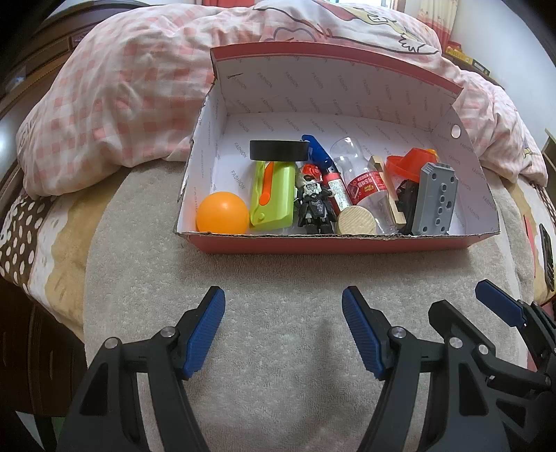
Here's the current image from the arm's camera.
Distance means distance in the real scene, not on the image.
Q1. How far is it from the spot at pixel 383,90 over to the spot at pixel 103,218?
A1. 34.5 cm

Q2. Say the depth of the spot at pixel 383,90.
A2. 17.6 cm

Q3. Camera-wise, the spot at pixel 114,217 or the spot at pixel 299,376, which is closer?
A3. The spot at pixel 299,376

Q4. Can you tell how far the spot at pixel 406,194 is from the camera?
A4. 15.6 cm

